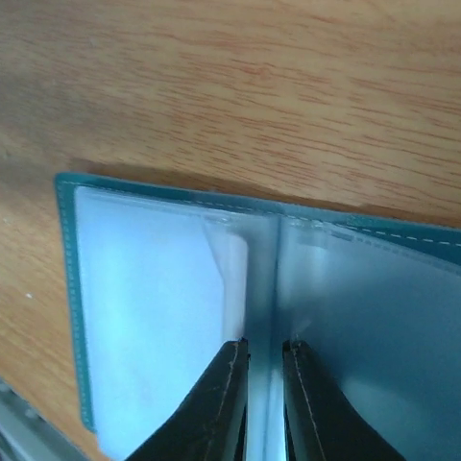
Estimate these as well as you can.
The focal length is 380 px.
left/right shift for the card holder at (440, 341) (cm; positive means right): 3.4
